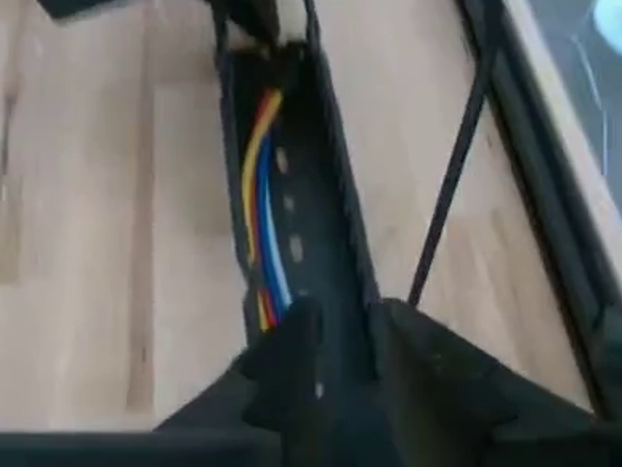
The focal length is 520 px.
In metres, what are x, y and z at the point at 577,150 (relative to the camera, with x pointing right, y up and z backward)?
(0.146, 0.046, -0.285)

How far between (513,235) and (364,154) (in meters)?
0.089

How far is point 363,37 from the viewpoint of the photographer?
1.088 feet

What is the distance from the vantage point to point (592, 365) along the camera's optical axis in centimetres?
22.7

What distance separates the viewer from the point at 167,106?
0.306m

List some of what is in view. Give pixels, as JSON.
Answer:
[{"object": "ziptie", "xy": [449, 185]}, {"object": "cables", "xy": [260, 209]}]

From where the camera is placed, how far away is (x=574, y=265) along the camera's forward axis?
0.802 ft

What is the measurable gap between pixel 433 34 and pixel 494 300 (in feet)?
0.591

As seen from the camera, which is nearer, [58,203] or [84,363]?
[84,363]

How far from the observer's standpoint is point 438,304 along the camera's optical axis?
0.816 ft

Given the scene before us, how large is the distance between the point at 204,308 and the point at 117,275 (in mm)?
48

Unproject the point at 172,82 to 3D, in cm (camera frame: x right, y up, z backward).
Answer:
(-8.4, 9.1, -31.3)

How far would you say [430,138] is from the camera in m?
0.294

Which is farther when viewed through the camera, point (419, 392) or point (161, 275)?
point (161, 275)

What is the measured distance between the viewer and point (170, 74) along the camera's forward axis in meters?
0.316

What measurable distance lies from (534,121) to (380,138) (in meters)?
0.084

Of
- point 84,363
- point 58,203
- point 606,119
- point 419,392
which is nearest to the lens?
point 419,392

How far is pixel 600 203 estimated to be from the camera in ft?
0.883
